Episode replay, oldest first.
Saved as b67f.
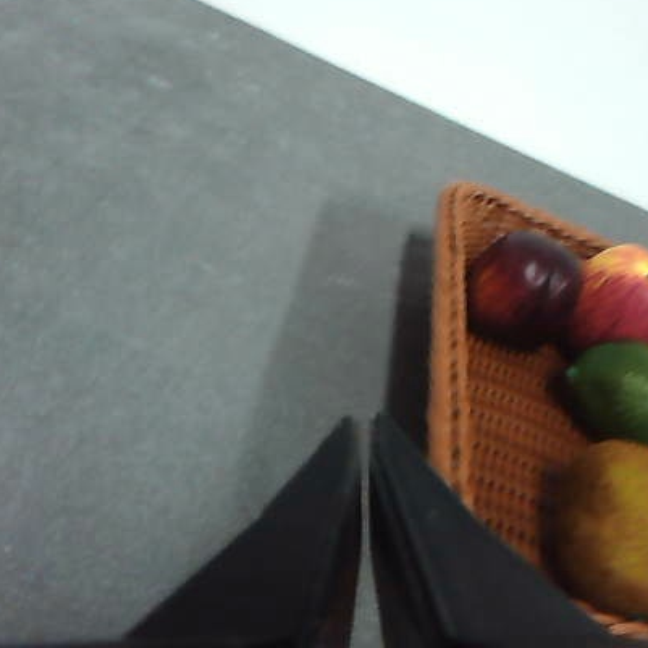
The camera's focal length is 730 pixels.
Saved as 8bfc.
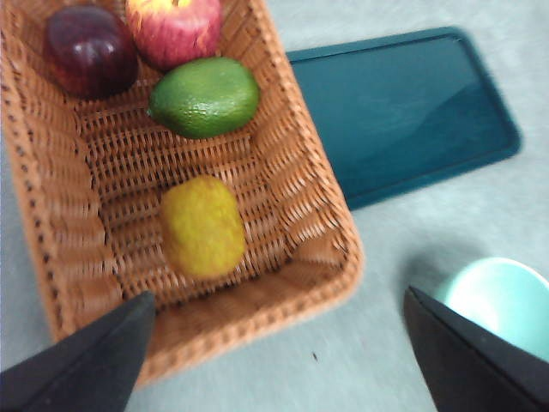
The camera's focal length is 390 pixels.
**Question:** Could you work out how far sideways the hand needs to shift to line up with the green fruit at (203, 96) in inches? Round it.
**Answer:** left 2 in

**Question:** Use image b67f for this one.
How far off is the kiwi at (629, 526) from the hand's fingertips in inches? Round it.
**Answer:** 8 in

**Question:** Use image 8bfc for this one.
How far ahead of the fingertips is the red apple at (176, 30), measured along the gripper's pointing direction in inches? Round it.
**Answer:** 8 in

